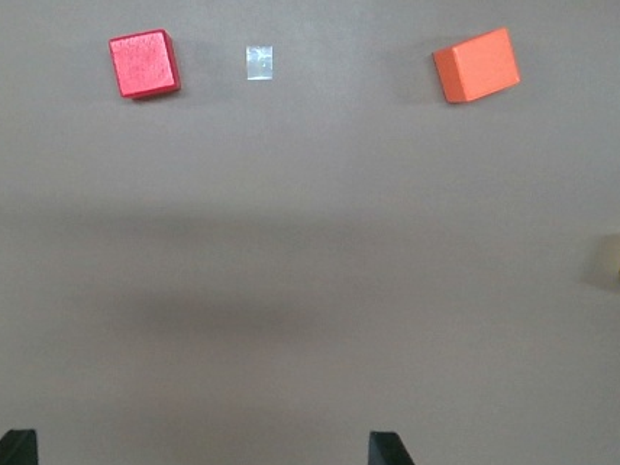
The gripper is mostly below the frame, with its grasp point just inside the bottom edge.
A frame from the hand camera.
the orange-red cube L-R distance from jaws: right: 0.216 metres
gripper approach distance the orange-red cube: 0.338 metres
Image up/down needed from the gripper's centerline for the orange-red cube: up
